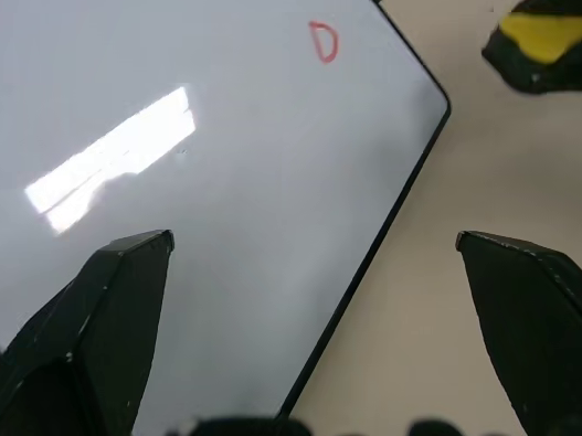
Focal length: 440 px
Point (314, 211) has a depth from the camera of 20.9 centimetres.
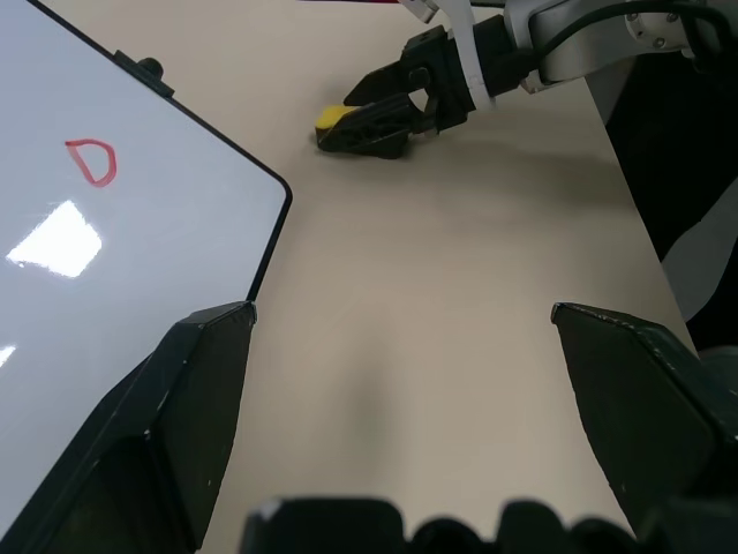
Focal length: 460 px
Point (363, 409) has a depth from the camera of 20.8 centimetres.
